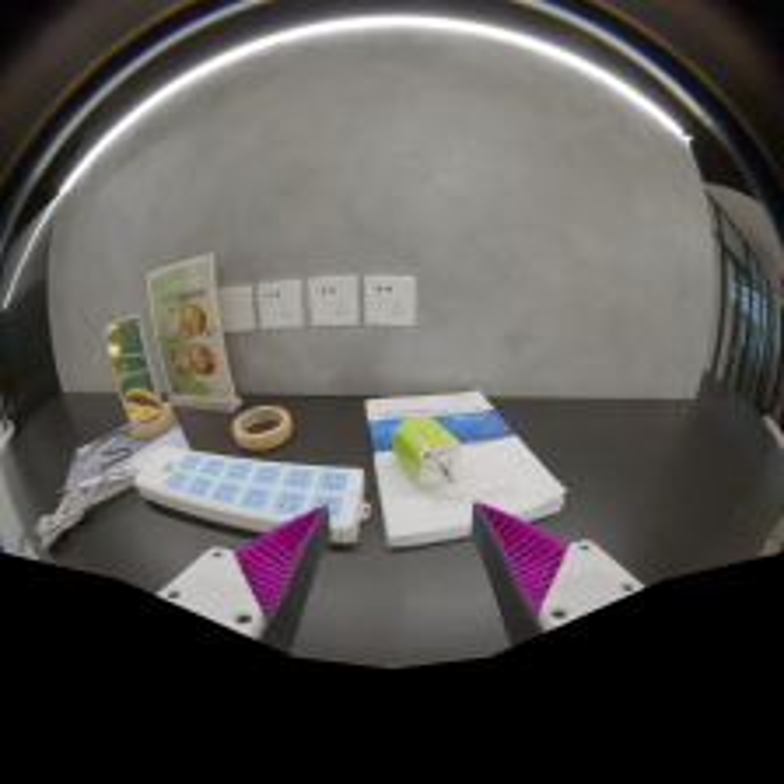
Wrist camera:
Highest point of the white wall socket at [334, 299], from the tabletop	22.7 cm
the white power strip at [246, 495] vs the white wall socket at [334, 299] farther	the white wall socket
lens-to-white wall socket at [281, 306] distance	52.8 cm
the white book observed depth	36.1 cm
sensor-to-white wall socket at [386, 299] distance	52.1 cm
